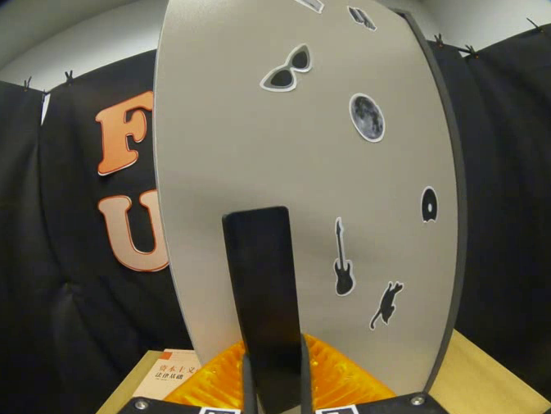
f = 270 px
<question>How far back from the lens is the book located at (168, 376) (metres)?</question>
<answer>0.498 metres</answer>
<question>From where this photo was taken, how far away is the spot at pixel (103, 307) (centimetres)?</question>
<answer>83.5 centimetres</answer>
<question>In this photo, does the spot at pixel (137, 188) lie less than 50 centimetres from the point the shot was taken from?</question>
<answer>No</answer>
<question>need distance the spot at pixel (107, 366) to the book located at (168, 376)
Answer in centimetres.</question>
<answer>55.9 centimetres</answer>
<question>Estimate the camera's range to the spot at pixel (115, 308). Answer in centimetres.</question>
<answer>85.6 centimetres</answer>
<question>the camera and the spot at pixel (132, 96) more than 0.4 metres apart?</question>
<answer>Yes</answer>
